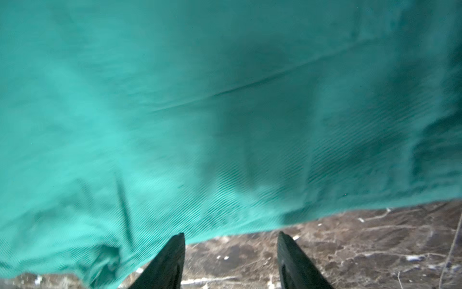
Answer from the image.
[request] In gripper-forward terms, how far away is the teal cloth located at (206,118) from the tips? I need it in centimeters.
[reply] Close to 3.7 centimeters.
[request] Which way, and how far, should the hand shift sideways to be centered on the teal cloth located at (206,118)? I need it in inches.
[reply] About 0.6 inches to the left.
